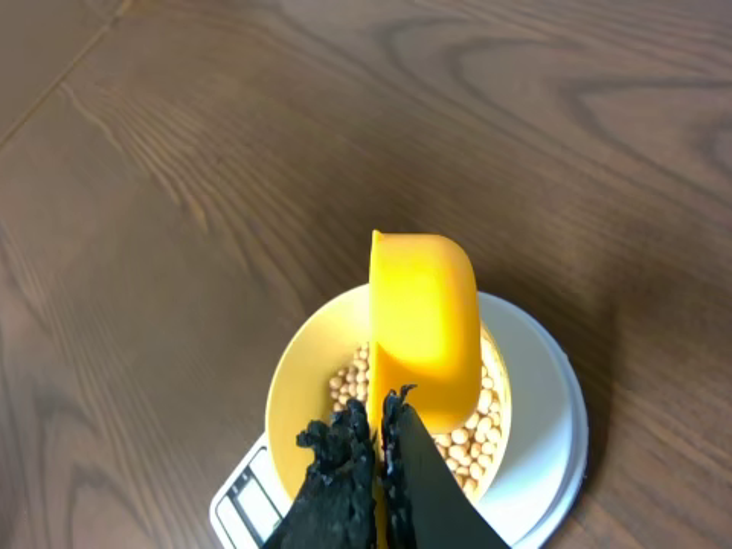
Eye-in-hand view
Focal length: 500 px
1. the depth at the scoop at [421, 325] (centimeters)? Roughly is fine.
approx. 13 centimeters
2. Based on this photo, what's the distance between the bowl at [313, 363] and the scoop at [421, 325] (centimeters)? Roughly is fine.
approx. 14 centimeters
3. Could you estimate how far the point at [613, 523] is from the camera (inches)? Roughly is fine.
approx. 9 inches
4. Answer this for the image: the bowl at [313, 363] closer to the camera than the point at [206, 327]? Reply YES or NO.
YES
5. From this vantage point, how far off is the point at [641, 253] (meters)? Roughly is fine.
approx. 0.28 meters
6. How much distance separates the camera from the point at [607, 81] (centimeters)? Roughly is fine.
approx. 34 centimeters
